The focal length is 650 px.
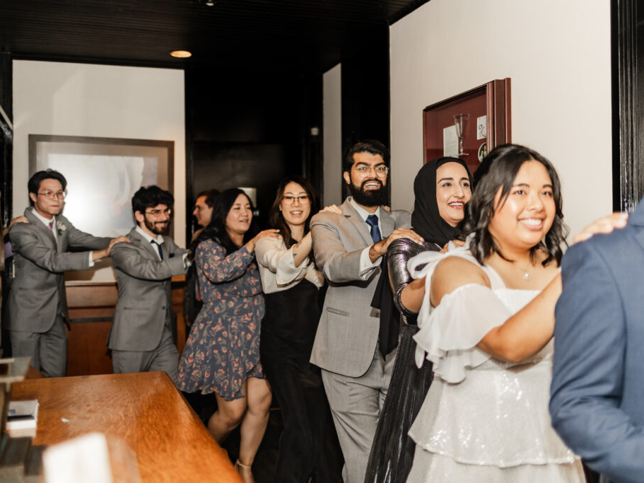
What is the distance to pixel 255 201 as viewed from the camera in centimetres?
643

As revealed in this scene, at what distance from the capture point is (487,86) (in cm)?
344

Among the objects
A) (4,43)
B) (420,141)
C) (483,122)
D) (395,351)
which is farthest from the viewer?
(4,43)

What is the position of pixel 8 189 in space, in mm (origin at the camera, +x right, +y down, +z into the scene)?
(-2650, -436, 5554)

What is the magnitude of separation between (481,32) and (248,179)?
3.27m

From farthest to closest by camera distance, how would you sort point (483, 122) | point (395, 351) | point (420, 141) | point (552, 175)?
point (420, 141) → point (483, 122) → point (395, 351) → point (552, 175)

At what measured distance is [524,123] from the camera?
3.24 meters

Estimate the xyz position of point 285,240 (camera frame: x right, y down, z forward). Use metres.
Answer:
(-0.21, -0.01, 3.68)

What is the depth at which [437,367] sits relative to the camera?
5.46 feet

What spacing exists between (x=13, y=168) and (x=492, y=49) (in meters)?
4.21

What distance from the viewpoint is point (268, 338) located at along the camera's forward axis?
351 cm

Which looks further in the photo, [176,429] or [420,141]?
[420,141]

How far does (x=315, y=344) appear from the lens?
10.1 ft

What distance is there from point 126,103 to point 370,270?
4.13m

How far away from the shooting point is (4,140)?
531 centimetres

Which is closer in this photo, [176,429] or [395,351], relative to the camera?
[176,429]

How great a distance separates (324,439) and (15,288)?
2413 mm

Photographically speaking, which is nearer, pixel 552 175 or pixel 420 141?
pixel 552 175

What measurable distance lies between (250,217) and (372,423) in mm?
1572

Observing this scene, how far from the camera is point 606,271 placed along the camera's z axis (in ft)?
3.34

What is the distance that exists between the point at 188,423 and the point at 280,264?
1.64 m

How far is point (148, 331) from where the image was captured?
14.1 feet

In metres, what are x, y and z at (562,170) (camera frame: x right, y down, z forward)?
(1.10, -0.33, 2.97)
